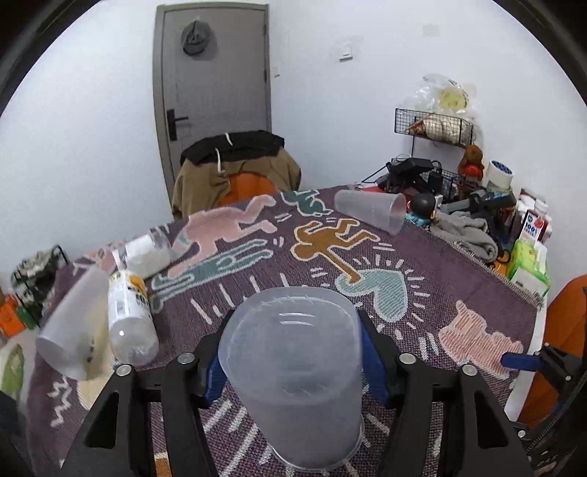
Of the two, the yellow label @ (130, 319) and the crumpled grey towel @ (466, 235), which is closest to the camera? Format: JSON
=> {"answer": "yellow label"}
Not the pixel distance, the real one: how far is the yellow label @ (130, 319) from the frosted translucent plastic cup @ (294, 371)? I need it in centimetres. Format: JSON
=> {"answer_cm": 21.9}
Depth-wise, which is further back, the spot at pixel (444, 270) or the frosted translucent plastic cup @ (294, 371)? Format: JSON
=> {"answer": "spot at pixel (444, 270)"}
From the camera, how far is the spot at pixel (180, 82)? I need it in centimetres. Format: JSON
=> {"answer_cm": 105.5}
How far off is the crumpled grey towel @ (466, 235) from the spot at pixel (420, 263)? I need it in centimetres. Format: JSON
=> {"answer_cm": 15.9}
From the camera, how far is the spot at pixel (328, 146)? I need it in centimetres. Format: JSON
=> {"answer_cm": 119.0}
